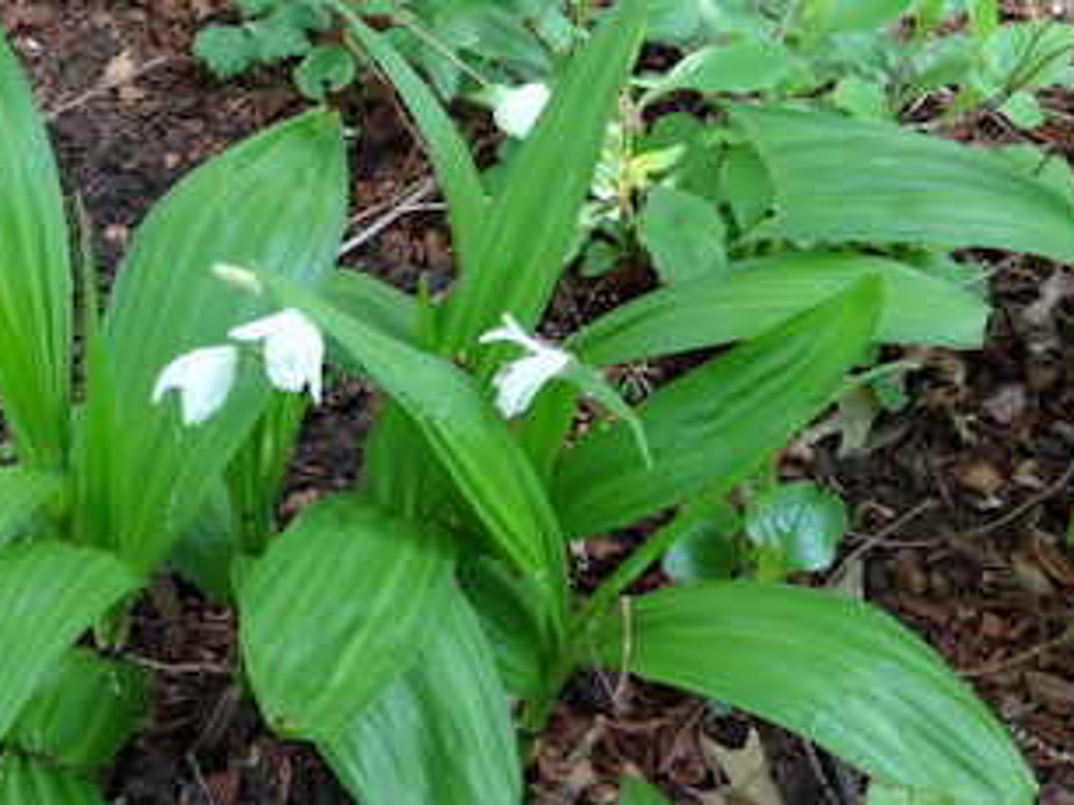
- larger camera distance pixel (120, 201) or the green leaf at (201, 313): pixel (120, 201)
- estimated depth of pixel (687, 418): 90 centimeters
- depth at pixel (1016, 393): 116 centimeters
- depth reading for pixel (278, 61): 133 centimeters
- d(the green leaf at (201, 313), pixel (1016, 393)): 49 centimeters
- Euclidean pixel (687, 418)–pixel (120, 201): 48 centimeters
